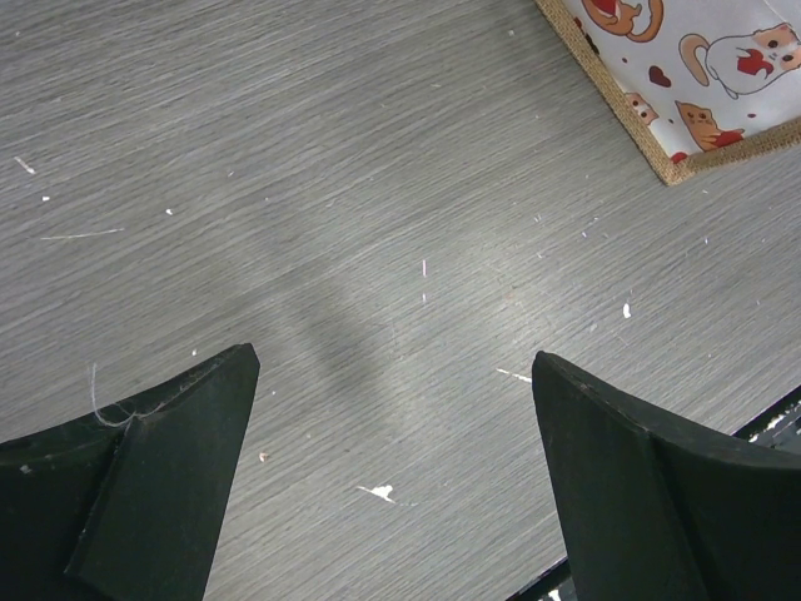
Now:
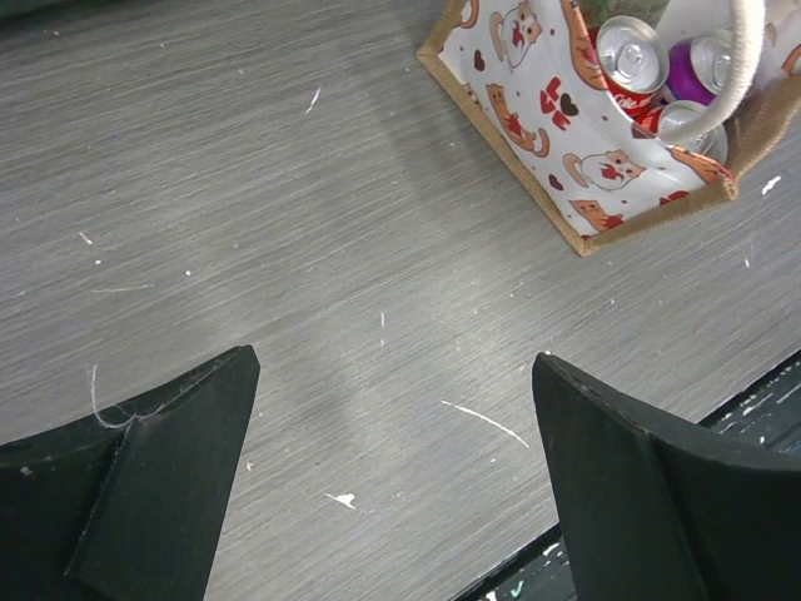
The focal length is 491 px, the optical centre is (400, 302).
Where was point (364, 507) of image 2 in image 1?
[405, 500]
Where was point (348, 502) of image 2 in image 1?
[385, 495]
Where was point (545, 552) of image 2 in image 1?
hidden
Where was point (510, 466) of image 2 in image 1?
hidden
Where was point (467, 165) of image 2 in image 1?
[530, 62]
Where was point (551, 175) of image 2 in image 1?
[654, 68]
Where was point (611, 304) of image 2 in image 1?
[704, 244]
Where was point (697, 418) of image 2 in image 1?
[798, 382]
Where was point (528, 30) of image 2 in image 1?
out of view
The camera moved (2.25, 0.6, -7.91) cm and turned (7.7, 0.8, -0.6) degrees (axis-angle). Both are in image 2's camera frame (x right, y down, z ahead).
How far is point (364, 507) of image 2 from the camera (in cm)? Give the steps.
Same point in image 1: (405, 500)
Lens distortion: small
Without the rotation = (405, 500) rotated by (-7.7, -0.8, 0.6) degrees = (396, 582)
Disparity in y = 582 - 507 = 75 px
Pixels from centre = 582 - 302 = 280 px
Depth = (focal length * move down - pixels from centre * move ahead) / disparity = (491 * 0.6 - 280 * (-7.91)) / 75 = (294.6 - (-2214.8)) / 75 = 2509.4 / 75 = 33.5 cm
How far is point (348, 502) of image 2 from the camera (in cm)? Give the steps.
Same point in image 1: (385, 495)
Lens distortion: small
Without the rotation = (385, 495) rotated by (-7.7, -0.8, 0.6) degrees = (374, 576)
Disparity in y = 576 - 502 = 74 px
Pixels from centre = 576 - 302 = 274 px
Depth = (focal length * move down - pixels from centre * move ahead) / disparity = (491 * 0.6 - 274 * (-7.91)) / 74 = (294.6 - (-2167.34)) / 74 = 2461.94 / 74 = 33.3 cm
